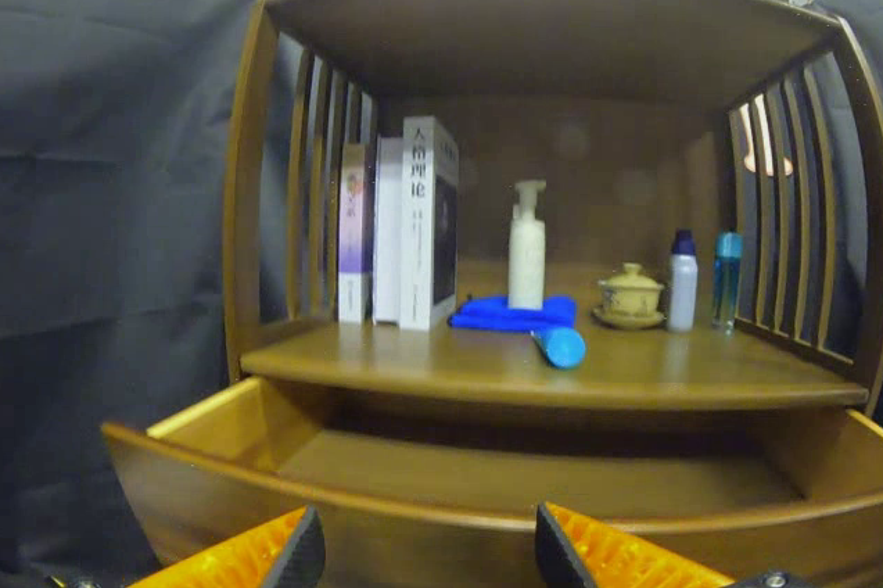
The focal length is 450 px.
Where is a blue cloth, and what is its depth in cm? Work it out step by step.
Location: (484, 314)
Edge pixels: (453, 314), (575, 314)
Apparent size = 575 - 453 = 122 px
Real size: about 14.1 cm
Depth = focal length * real size / apparent size = 450 * 14.1 / 122 = 52.0 cm
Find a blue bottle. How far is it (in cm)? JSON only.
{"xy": [729, 237], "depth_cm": 47.4}
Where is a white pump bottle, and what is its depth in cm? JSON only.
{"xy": [527, 251], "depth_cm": 53.1}
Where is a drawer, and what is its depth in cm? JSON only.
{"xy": [767, 490], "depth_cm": 29.7}
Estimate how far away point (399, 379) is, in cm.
32.8
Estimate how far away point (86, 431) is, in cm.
73.1
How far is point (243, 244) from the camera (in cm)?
34.5
